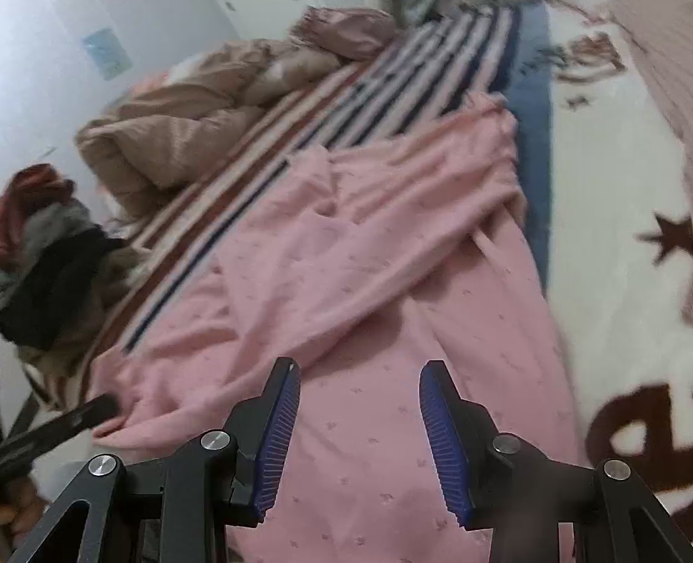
What's the z-distance of point column 653, row 73 from the camera?
A) 16.8 cm
B) 26.1 cm
C) 40.4 cm
B
State how much farther from the camera point column 389, row 91 is than point column 245, row 284.
A) 34.3 cm
B) 16.2 cm
A
Find the distance between point column 151, row 52 and the brown quilt at column 188, row 118.
A) 482.3 cm
B) 980.1 cm
C) 1991.9 cm
D) 237.3 cm
D
